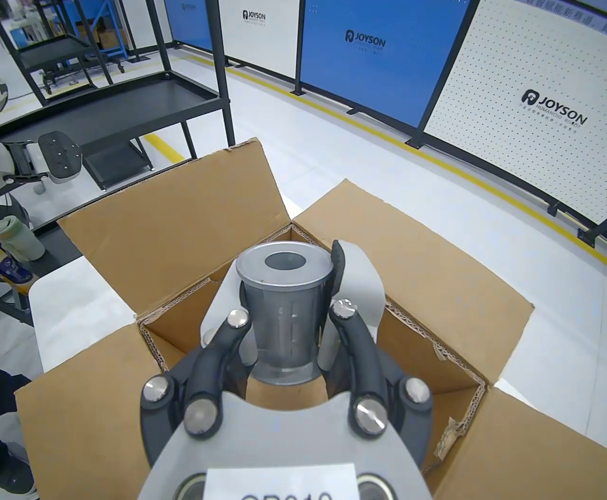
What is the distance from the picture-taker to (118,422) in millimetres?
185

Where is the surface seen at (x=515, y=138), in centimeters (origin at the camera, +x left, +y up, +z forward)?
(-154.9, 80.4, 152.5)

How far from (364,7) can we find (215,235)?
96.52 inches

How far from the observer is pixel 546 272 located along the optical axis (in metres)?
1.244

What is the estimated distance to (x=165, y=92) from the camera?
2.121 ft

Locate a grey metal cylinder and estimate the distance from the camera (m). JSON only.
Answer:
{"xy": [284, 308], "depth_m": 0.102}

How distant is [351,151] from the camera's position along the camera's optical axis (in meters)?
1.848

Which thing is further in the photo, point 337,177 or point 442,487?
point 337,177

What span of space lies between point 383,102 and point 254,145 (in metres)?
2.284

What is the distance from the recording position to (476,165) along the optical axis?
70.81 inches

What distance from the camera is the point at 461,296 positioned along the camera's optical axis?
10.62 inches

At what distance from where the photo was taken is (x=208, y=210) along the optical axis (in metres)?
0.283

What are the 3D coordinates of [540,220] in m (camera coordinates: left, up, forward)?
(-1.691, 0.211, 1.498)

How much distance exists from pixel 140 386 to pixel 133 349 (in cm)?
3.7

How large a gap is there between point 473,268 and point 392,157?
1806 millimetres

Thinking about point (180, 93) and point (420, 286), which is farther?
point (180, 93)

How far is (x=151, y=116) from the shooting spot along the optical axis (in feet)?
1.793

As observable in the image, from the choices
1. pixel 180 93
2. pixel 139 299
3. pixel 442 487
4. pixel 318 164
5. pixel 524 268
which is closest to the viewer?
pixel 442 487
